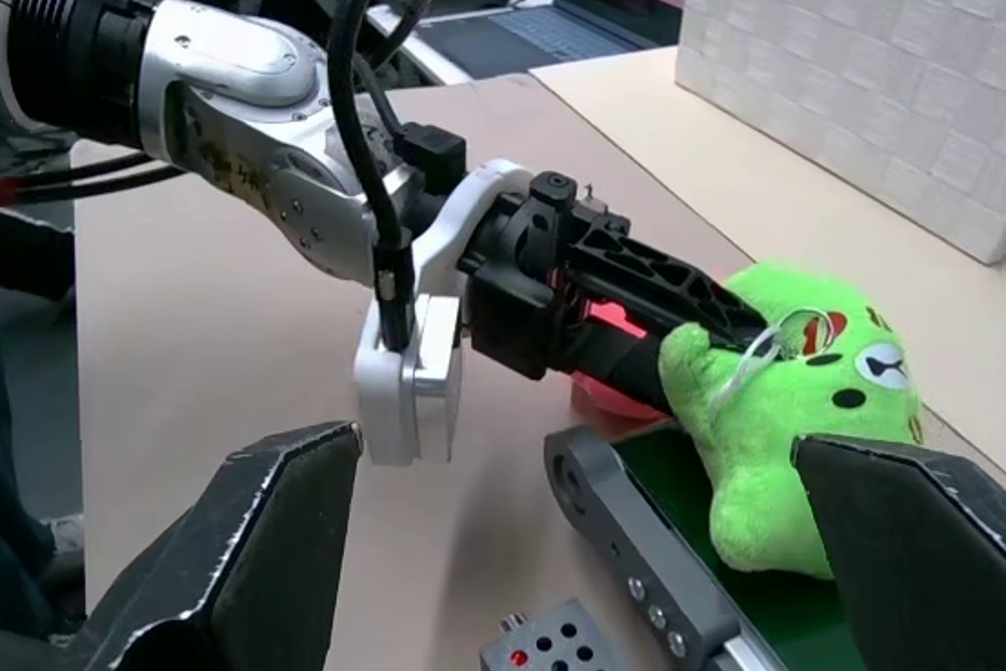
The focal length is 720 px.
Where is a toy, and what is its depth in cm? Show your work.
Location: (846, 384)
Edge pixels: (699, 450), (912, 382)
Apparent size = √((912 − 699)² + (450 − 382)²) = 224 px
Real size ≈ 7.1 cm
Depth = focal length × real size ÷ apparent size = 720 × 7.1 ÷ 224 = 22.8 cm
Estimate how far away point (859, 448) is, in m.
0.088
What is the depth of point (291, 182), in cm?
24.5
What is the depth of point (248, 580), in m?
0.064
